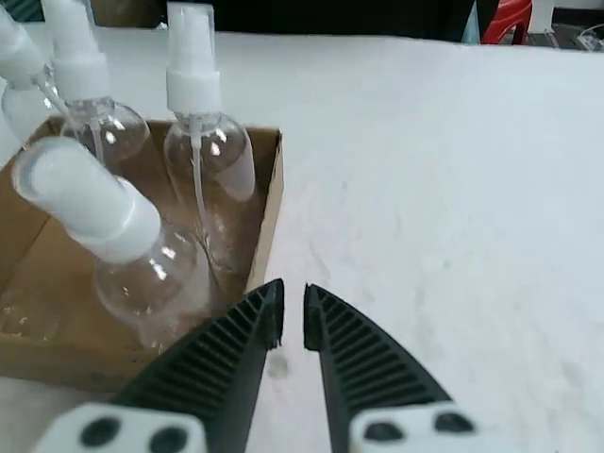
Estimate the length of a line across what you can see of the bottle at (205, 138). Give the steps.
Physical size ≈ 4.3 cm
Edge pixels: (164, 147), (245, 131)
Size in the image = √((245 - 164)² + (147 - 131)²) = 83 px
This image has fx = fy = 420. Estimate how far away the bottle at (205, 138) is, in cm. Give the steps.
Distance = focal length · physical size / size in the image = 420 · 4.3 / 83 = 21.8 cm
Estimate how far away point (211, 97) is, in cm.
19.5
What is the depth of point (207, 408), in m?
0.082
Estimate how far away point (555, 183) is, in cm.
33.7
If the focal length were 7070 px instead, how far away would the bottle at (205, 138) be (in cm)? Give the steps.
Distance = focal length · physical size / size in the image = 7070 · 4.3 / 83 = 366.3 cm
